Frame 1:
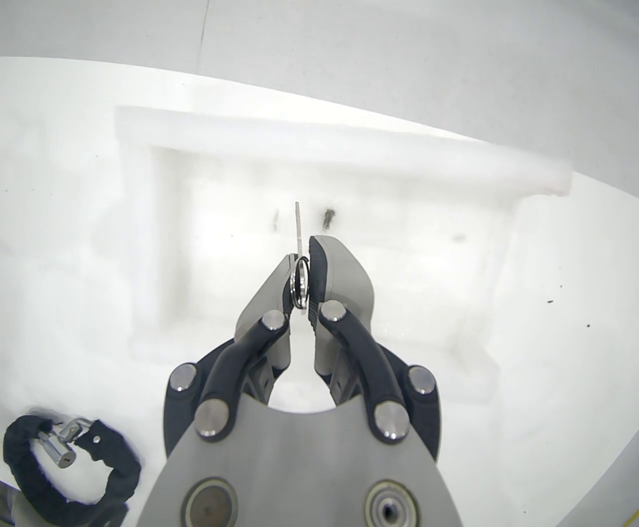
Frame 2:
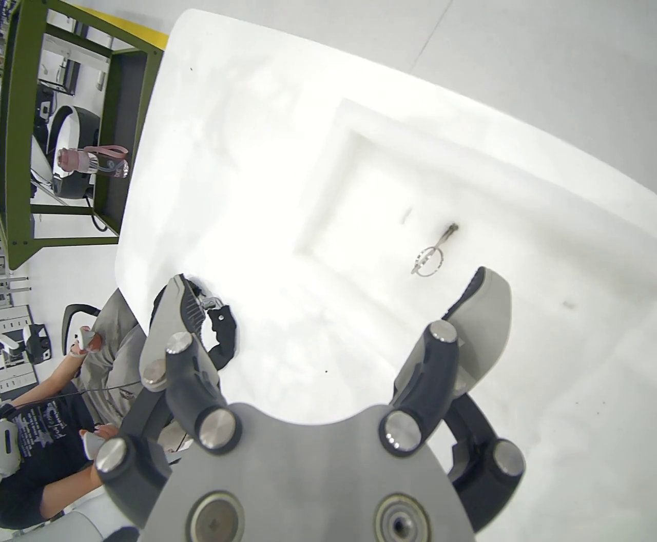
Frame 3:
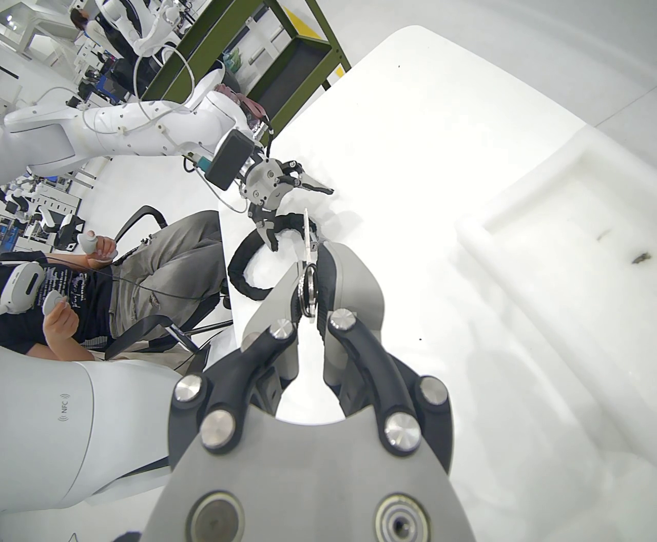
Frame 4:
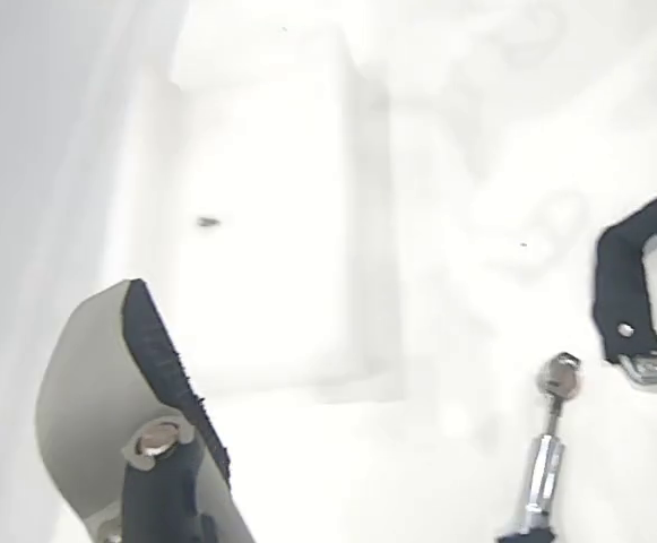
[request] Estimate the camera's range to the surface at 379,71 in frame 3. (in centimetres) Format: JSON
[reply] {"value_cm": 46.8}
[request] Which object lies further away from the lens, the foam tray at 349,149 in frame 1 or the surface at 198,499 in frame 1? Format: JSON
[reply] {"value": "foam tray at 349,149 in frame 1"}
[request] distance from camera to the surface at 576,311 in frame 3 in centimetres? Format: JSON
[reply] {"value_cm": 21.4}
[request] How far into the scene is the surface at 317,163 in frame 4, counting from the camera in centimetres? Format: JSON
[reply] {"value_cm": 38.2}
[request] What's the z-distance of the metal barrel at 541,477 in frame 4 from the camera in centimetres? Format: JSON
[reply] {"value_cm": 26.7}
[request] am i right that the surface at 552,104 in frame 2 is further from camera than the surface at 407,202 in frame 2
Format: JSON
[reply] {"value": true}
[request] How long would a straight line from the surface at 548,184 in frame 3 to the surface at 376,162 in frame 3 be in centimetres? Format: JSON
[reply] {"value_cm": 24.4}
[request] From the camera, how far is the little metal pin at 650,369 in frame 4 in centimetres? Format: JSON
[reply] {"value_cm": 26.4}
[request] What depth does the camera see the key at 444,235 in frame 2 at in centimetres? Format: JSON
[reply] {"value_cm": 19.9}
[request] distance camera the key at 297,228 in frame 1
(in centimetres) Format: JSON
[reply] {"value_cm": 17.1}
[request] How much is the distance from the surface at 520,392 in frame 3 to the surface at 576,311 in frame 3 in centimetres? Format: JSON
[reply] {"value_cm": 9.6}
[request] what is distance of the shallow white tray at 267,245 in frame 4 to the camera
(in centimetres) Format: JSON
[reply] {"value_cm": 37.5}
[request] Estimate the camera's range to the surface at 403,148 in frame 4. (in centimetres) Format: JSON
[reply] {"value_cm": 39.9}
